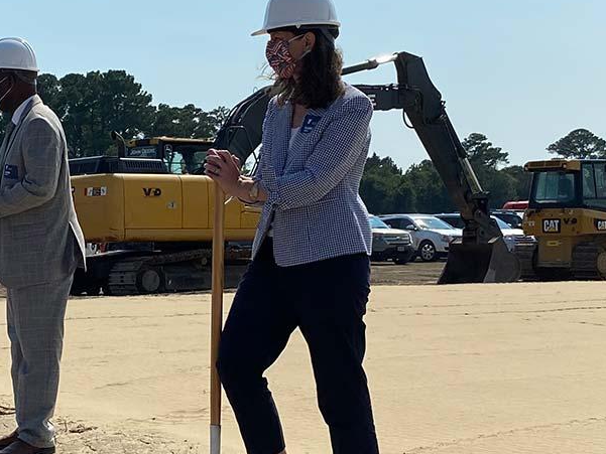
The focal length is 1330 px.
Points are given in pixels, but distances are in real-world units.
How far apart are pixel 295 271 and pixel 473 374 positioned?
520 centimetres

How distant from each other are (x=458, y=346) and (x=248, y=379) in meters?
7.16

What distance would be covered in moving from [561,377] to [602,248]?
19840 mm

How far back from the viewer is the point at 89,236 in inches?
862

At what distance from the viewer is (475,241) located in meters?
26.1

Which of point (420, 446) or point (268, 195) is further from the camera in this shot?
point (420, 446)

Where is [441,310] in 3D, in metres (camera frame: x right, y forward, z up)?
(1.59, 15.97, -0.98)

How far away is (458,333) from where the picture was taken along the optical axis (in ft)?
41.7

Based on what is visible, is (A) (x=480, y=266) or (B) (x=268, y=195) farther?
(A) (x=480, y=266)

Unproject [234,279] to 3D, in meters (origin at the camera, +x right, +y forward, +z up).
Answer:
(-1.23, 23.84, -0.93)

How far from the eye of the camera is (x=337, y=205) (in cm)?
434

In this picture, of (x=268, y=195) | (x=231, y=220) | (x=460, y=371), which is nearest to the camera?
(x=268, y=195)

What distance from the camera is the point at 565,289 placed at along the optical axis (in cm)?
2160

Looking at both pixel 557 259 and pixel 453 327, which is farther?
pixel 557 259

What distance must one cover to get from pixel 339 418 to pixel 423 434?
8.20 ft

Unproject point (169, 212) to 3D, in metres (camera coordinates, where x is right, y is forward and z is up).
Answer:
(-2.25, 22.46, 0.24)

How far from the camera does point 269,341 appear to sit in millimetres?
4412

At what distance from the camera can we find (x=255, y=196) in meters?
4.36

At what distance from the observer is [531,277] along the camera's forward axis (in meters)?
29.6

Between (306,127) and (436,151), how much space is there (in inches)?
864

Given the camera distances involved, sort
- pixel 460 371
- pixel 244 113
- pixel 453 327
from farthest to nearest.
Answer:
pixel 453 327 > pixel 460 371 > pixel 244 113

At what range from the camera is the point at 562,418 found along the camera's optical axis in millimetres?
7271

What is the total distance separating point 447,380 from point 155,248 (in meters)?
13.7
